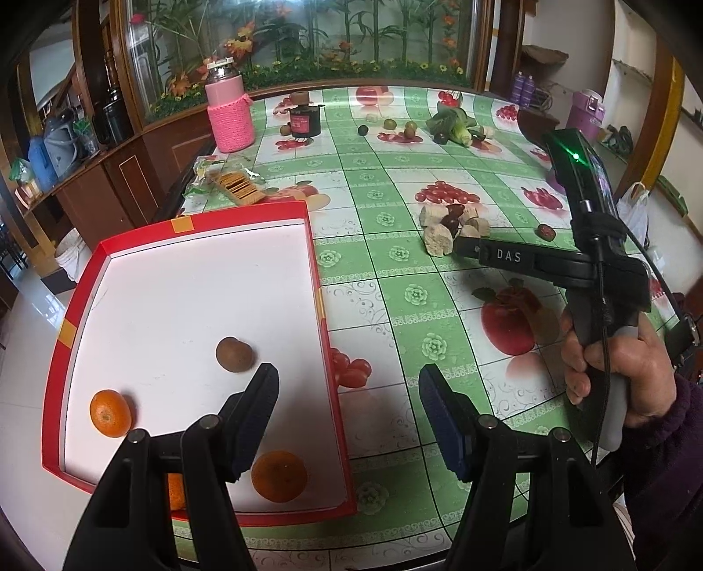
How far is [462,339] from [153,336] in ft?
0.829

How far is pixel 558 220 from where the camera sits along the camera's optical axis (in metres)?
0.306

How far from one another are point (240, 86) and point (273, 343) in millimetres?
442

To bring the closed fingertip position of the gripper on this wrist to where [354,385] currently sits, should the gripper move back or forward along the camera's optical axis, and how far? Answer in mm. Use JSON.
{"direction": "forward", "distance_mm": 47}

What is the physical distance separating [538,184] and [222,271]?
512 mm

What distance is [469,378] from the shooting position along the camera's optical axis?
0.178m

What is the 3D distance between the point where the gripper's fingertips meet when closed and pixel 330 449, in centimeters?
6.3

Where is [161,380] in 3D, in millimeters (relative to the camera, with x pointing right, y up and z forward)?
(-141, -63, 162)

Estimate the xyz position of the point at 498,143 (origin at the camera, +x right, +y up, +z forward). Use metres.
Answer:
(0.340, 0.350, 0.476)

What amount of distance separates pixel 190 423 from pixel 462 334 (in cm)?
21.1

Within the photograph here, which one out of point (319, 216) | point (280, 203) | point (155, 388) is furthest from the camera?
point (319, 216)

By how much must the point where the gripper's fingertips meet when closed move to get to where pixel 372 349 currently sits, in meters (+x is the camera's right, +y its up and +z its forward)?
(0.017, -0.003, 0.063)

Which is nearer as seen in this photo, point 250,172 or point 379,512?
point 379,512

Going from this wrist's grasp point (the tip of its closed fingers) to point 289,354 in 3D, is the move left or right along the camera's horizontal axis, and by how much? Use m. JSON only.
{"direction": "left", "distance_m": 0.041}

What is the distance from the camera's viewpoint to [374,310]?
0.213 m

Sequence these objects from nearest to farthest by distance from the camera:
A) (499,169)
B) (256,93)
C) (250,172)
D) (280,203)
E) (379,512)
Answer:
(379,512), (280,203), (250,172), (499,169), (256,93)

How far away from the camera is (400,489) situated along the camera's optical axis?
0.441ft

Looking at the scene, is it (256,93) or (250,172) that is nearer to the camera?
(250,172)

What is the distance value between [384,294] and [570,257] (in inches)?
5.76

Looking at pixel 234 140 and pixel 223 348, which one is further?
pixel 234 140

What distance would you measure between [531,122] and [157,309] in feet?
6.104

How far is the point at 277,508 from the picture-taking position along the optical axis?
12.2cm

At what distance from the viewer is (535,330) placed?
199mm

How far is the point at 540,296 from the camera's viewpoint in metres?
0.220

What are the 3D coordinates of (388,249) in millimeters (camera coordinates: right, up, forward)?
(38, 45, 256)

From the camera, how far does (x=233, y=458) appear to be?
0.208ft

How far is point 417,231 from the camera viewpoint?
27.3 cm
